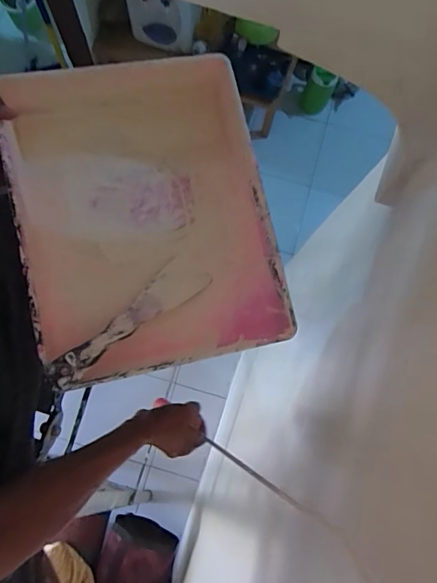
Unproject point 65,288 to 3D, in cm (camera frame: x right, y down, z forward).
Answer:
(-17.4, -0.4, 49.9)

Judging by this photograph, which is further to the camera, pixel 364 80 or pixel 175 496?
pixel 175 496

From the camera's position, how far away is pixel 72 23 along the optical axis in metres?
1.988

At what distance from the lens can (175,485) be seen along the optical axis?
7.026 feet

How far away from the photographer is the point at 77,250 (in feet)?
1.652

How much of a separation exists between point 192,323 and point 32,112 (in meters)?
0.319

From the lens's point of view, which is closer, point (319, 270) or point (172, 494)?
point (319, 270)

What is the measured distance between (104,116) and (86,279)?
211 millimetres

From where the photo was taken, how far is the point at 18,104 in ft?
1.675

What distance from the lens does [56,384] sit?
0.428 meters

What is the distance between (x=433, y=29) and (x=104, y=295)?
0.405 meters

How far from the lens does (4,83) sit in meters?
0.486

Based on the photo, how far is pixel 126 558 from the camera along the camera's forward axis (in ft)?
4.899

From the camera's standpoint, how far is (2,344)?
0.450m

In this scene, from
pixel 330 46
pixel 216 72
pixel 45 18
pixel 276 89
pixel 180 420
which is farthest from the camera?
pixel 276 89

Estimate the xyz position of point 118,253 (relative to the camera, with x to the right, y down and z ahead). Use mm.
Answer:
(-117, -45, 517)

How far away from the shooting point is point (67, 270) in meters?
0.500

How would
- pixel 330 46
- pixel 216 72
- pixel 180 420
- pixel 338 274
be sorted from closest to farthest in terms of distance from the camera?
pixel 330 46
pixel 216 72
pixel 180 420
pixel 338 274

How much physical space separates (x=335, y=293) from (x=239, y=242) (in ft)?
1.416

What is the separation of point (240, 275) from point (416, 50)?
28.6 centimetres

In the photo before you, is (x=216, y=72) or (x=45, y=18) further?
(x=45, y=18)

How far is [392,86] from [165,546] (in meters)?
1.580

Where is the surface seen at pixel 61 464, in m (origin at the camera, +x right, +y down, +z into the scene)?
(-0.170, 0.187, 0.481)
